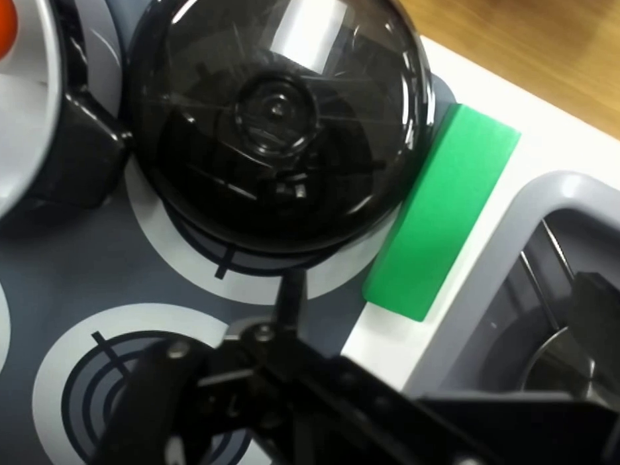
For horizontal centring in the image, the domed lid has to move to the right.
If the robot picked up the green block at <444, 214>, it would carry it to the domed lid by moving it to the left in the frame.
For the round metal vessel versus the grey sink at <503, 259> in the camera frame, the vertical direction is down.
